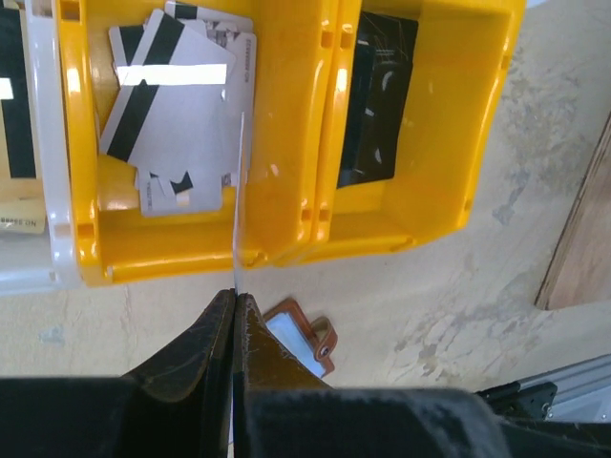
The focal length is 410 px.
Prompt: In a 1x2 grid whose cells are indexed by increasing x, which cell contains the white credit card seen at x=169, y=104, column 1 or column 0?
Response: column 0

Prompt: Which side of the white credit card seen at x=169, y=104 is its far side from the gripper, right or left, as the camera sees it?
Response: left

